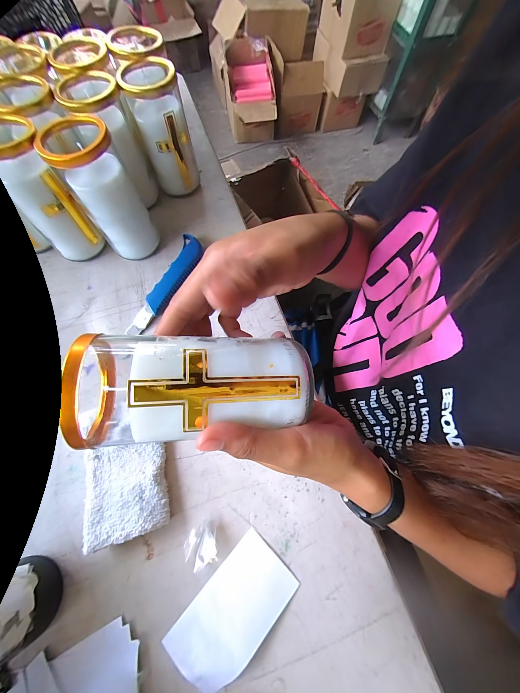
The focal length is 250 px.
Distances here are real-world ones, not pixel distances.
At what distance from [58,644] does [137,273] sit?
378 millimetres

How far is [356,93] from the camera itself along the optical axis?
1.544 metres

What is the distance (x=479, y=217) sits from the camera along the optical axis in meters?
0.160

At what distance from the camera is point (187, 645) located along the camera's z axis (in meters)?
0.199

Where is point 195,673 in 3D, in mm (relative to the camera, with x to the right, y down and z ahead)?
(-50, 253, 192)

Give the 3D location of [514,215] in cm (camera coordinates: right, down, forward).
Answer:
(14.6, -7.5, 14.2)

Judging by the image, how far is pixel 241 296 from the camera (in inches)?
4.80

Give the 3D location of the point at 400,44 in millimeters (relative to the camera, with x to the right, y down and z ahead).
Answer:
(792, -1700, 1400)

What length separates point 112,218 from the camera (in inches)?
11.62

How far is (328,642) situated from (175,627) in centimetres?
12.9

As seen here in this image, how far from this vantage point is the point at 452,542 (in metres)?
0.199

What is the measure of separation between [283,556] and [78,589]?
0.184 metres

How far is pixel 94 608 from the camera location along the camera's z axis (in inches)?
8.47

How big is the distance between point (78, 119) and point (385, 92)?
205.0cm

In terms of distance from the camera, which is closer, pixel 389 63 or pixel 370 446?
pixel 370 446

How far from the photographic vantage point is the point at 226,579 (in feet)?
0.725

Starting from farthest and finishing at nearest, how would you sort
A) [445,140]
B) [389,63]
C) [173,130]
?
1. [389,63]
2. [173,130]
3. [445,140]

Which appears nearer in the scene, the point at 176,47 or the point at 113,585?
the point at 113,585

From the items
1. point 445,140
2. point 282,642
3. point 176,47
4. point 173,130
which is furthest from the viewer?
point 176,47

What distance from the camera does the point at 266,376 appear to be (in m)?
0.152

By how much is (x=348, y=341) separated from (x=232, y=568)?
0.277m

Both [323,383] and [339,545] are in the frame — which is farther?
[323,383]

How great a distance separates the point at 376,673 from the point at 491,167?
1.254 ft
